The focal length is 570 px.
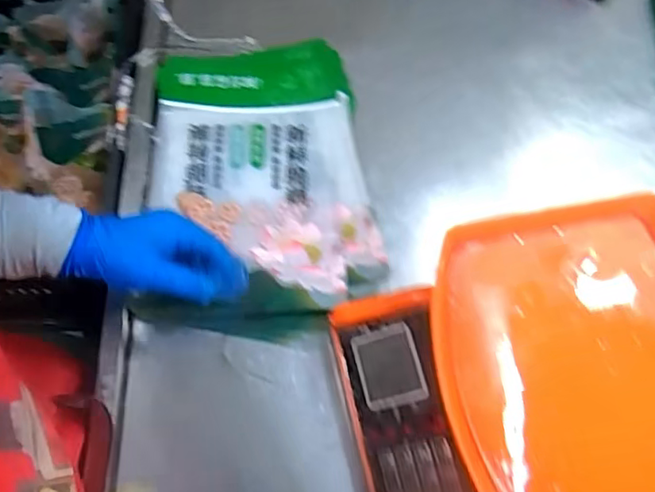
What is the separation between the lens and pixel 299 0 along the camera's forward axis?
804 millimetres

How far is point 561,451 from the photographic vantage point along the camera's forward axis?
1.451ft

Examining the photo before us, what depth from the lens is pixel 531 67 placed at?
732 millimetres

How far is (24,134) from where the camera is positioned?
0.637 meters

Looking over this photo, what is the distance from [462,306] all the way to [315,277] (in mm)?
153

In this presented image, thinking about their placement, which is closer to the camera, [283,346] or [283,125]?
[283,346]

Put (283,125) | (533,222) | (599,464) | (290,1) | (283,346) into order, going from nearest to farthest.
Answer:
(599,464) < (533,222) < (283,346) < (283,125) < (290,1)

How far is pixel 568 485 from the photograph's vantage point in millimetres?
431

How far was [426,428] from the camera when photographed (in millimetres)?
481

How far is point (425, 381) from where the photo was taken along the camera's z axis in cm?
49.2

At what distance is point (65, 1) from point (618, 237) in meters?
0.639

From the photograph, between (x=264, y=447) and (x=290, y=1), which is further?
(x=290, y=1)

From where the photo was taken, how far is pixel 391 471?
0.491m

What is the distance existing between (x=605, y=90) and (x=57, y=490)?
2.345ft

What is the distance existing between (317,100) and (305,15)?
9.40 inches

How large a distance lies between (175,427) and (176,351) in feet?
0.224

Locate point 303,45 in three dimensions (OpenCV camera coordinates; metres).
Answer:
(-0.031, -0.231, 0.649)

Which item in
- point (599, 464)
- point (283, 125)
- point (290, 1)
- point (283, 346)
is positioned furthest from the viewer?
point (290, 1)

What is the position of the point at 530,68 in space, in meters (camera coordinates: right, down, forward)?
(0.244, -0.220, 0.732)

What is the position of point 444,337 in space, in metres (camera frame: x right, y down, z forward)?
(0.089, 0.071, 0.482)

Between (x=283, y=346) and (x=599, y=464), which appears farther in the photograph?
(x=283, y=346)

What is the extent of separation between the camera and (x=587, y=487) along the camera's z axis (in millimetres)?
433

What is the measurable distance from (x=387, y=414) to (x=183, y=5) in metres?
0.670
